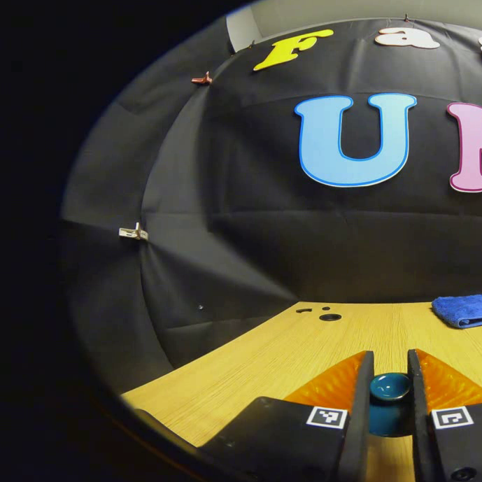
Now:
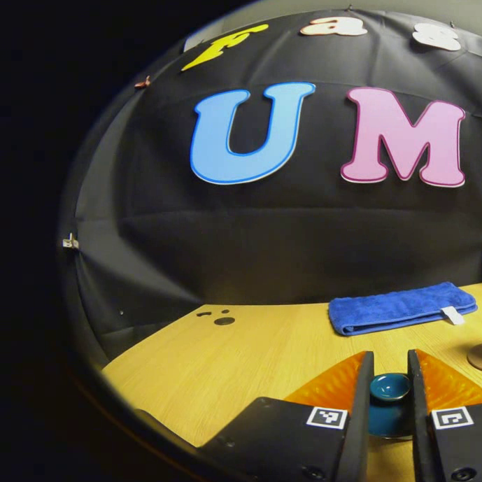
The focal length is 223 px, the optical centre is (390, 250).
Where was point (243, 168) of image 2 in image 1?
[359, 172]
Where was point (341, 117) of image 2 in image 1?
[444, 130]
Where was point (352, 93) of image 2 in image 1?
[451, 108]
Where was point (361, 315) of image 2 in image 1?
[471, 310]
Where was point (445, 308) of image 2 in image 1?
out of view
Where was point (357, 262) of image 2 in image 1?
[459, 264]
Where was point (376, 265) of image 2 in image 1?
[476, 268]
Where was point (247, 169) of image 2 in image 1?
[363, 174]
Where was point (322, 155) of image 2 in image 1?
[431, 165]
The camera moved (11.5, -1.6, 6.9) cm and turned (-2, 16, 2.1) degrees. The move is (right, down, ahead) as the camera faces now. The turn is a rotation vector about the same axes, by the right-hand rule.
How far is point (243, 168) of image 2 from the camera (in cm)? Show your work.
Same point in image 1: (359, 172)
Lens distortion: too large to triangulate
Depth ≈ 42.6 cm
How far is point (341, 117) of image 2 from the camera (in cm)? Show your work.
Same point in image 1: (444, 130)
Lens distortion: too large to triangulate
Depth ≈ 47.6 cm
